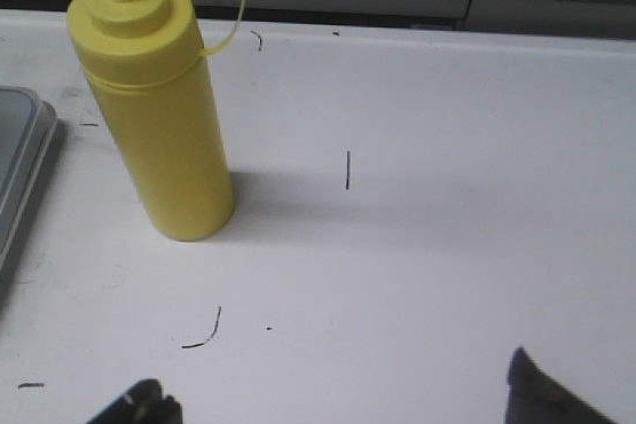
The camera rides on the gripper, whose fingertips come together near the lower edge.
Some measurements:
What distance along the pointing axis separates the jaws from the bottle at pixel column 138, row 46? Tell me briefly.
Close to 18.4cm.

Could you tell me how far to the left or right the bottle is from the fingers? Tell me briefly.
Approximately 9.3cm left.

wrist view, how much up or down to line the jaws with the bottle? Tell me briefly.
7.2cm up.

